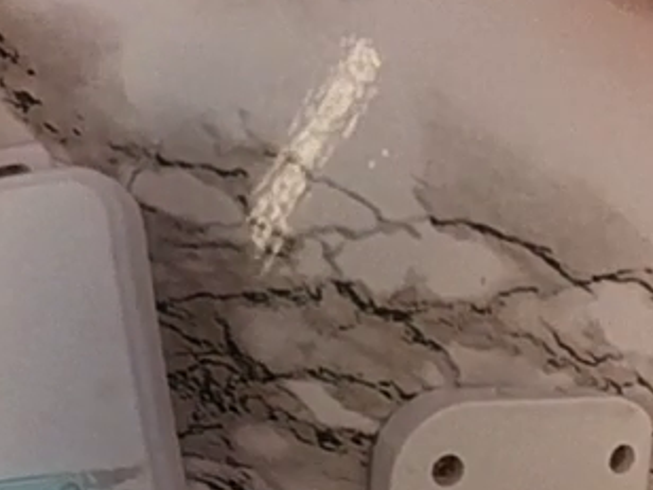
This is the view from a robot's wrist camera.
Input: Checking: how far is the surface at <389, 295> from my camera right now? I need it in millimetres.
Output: 138 mm
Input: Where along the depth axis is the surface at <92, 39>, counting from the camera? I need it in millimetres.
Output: 130 mm
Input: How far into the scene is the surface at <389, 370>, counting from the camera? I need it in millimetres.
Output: 138 mm
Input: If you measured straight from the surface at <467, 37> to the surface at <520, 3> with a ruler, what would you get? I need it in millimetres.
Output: 15 mm
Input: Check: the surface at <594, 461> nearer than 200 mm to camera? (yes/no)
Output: yes
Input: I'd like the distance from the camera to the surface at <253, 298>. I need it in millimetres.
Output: 134 mm
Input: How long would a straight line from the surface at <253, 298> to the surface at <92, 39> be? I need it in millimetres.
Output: 58 mm
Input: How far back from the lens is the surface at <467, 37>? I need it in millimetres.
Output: 142 mm
